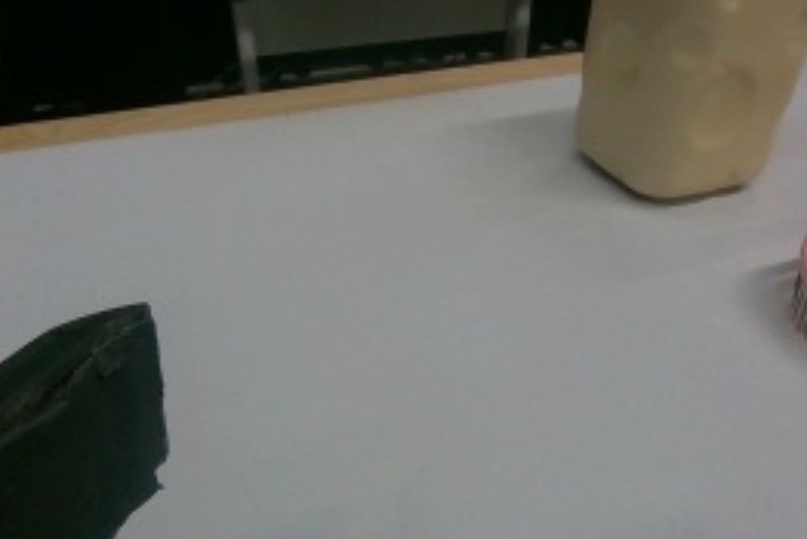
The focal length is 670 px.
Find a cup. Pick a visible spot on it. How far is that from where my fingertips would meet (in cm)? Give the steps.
Where the fingertips would meet: pixel (485, 353), depth ≈ 11.4 cm
Cup: pixel (706, 4), depth ≈ 27.5 cm
Ahead = object depth − fingertip depth = 27.5 − 11.4 = 16.1 cm
Right of the fingertips ≈ 10.6 cm
Down from the fingertips ≈ -13.4 cm
Total distance = √(ahead² + right² + down²) = √(16.1² + 10.6² + (-13.4)²) = 23.5 cm
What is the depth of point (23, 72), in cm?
162.7
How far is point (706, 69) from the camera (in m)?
0.29
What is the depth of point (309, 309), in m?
0.27
